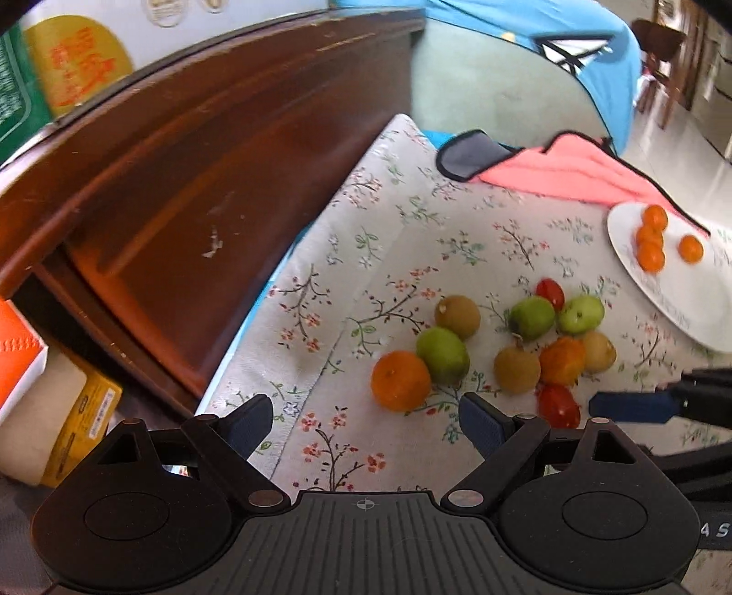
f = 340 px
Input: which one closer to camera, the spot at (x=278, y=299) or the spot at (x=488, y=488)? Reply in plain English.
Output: It's the spot at (x=488, y=488).
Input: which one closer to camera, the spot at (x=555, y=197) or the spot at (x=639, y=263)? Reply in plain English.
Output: It's the spot at (x=639, y=263).
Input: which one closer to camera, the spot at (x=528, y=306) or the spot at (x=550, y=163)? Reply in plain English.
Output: It's the spot at (x=528, y=306).
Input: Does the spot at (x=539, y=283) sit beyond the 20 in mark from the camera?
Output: No
